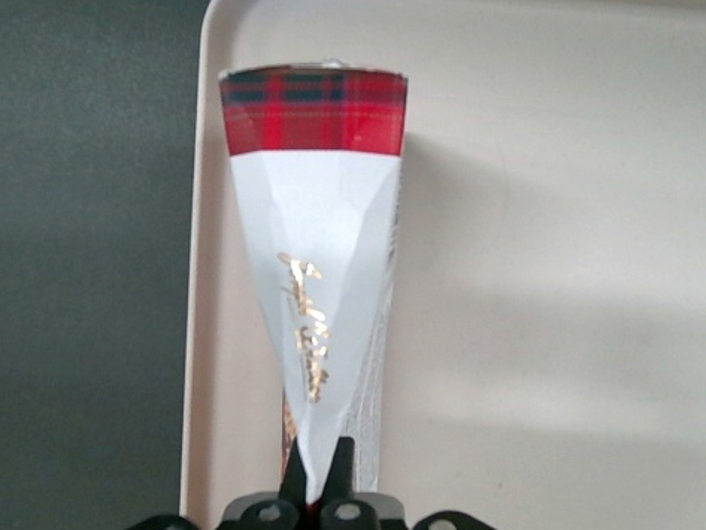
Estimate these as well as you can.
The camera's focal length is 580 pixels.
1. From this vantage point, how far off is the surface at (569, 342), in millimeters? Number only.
239
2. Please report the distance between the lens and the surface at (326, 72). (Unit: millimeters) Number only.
131
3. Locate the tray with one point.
(597, 285)
